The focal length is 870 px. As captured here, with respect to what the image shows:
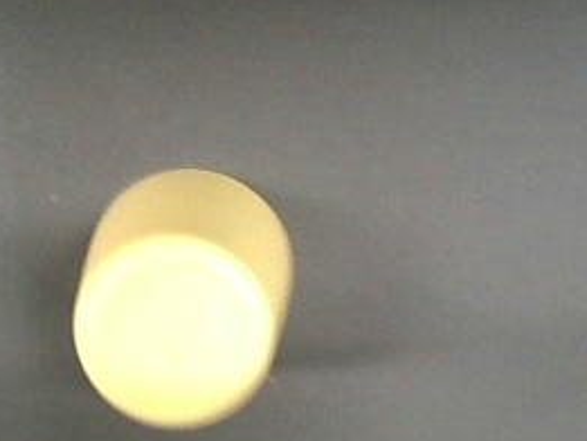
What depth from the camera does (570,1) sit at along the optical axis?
0.321 metres

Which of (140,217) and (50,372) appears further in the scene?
(50,372)

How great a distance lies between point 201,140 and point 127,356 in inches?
4.05

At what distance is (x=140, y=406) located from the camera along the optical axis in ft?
0.820

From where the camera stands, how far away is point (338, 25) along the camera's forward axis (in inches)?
12.48

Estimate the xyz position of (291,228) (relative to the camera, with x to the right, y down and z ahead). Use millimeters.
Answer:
(-1, 3, 328)

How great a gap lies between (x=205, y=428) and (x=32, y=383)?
0.227 feet

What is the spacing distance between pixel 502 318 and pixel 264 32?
0.462ft

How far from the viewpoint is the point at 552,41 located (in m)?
0.323

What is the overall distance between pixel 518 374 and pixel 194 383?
15.0cm

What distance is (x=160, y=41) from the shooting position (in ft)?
1.030

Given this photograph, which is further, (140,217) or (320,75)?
(320,75)

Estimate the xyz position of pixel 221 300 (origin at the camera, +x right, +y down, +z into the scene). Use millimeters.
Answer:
(-20, 22, 243)

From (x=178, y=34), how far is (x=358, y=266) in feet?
0.358

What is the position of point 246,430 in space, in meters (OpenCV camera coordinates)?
(-0.019, 0.082, 0.340)

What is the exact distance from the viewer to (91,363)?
0.246 metres

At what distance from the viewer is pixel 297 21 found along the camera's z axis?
316mm

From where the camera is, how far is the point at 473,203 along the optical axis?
1.085 feet

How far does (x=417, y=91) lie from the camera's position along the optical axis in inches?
12.71

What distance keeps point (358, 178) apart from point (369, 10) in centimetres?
6.2

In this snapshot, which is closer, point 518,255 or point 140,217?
point 140,217
